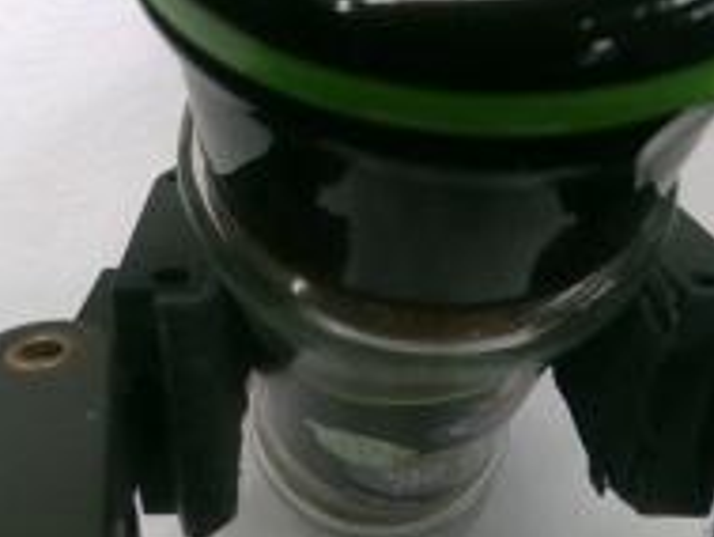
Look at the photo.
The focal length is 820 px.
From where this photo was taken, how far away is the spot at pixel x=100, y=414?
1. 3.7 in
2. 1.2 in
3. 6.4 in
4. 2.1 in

4

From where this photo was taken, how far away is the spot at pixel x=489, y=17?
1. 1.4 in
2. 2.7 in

1

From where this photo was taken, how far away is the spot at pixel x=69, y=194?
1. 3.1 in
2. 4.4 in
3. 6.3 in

3

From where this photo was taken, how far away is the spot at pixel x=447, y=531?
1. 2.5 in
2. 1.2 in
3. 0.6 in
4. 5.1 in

4

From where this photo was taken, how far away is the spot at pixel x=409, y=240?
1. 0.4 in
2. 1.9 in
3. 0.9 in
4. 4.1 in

2

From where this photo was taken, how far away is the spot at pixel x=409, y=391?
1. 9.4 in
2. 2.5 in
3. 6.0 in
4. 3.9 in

2

